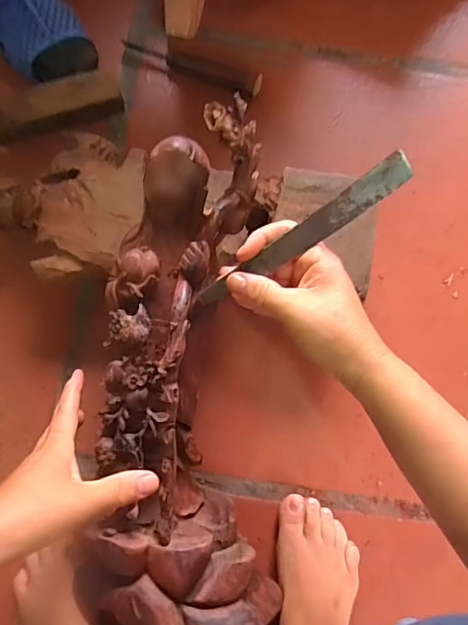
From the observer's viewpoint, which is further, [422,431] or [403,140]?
[403,140]

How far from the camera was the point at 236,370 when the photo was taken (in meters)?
0.543

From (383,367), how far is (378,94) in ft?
1.340

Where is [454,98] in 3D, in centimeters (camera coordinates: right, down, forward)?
(26.1, -25.3, 58.6)

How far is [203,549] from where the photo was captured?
404mm

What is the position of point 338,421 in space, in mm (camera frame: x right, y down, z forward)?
(112, 118, 533)

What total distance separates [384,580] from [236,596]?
0.178 m

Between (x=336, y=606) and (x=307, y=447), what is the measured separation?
0.147 m

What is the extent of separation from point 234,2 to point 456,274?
420 mm

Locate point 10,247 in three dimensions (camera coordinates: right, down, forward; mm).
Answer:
(-245, -71, 541)

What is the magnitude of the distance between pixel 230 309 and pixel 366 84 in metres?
0.322

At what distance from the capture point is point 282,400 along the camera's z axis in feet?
1.761

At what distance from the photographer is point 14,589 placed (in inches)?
18.86

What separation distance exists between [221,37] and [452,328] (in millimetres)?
437

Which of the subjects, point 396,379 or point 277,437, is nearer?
point 396,379

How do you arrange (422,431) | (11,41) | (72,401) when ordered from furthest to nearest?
(11,41)
(72,401)
(422,431)

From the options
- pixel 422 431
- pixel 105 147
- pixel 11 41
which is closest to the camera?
pixel 422 431

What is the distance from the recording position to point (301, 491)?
51.8 cm

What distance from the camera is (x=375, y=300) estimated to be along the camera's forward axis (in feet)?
1.819

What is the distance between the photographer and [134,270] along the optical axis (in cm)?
38.4

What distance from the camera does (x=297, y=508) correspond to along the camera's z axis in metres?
0.498

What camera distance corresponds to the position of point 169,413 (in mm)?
389
